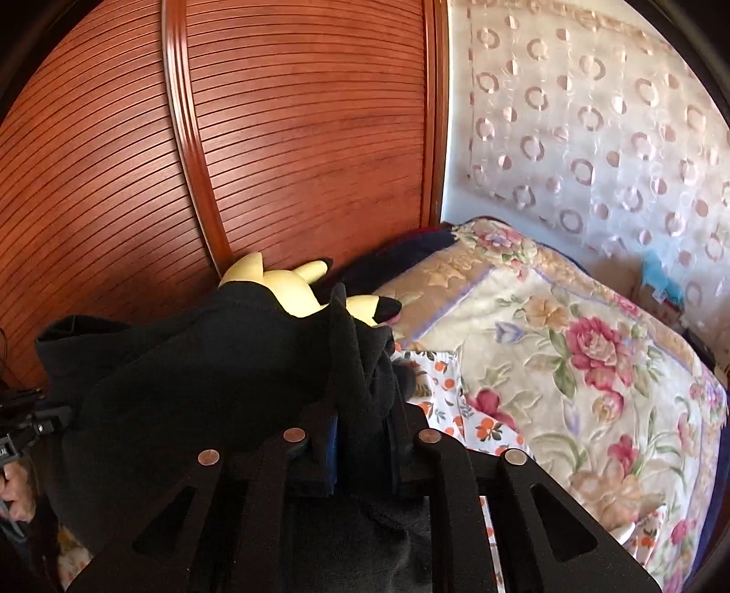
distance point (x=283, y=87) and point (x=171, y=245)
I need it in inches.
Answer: 15.9
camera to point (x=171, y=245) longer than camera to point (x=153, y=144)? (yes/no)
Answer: Yes.
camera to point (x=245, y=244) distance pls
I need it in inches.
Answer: 23.2
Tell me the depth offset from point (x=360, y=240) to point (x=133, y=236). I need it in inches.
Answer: -16.6
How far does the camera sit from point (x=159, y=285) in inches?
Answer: 19.2
